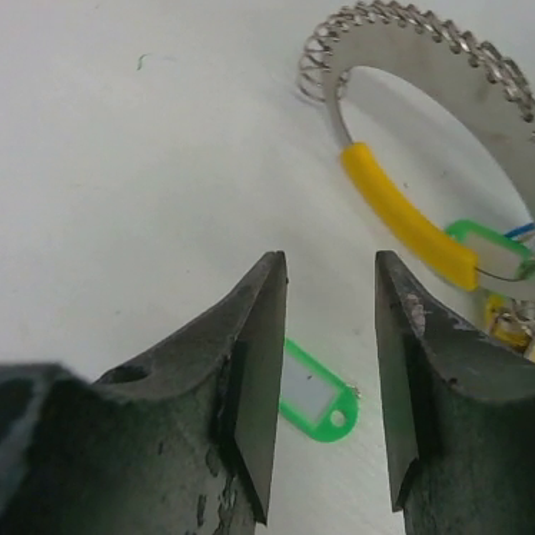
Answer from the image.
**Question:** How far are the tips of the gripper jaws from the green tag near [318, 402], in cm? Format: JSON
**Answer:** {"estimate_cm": 7.8}

